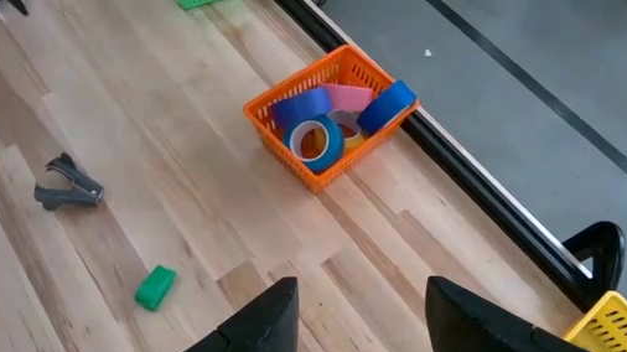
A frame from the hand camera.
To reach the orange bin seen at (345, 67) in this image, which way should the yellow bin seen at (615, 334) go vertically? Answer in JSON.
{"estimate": "up"}

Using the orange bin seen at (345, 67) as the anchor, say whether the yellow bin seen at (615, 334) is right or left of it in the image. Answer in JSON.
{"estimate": "right"}

